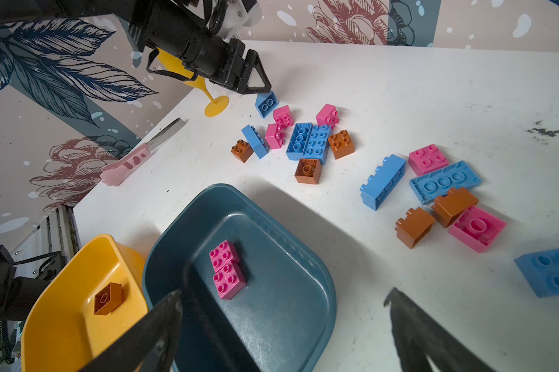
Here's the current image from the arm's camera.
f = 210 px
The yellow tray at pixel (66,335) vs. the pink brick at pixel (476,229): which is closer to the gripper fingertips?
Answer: the pink brick
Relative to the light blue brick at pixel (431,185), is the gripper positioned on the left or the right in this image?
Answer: left
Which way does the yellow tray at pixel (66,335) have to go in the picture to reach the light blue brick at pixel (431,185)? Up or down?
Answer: up
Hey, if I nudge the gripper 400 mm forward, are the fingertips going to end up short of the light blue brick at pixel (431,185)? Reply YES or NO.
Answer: NO
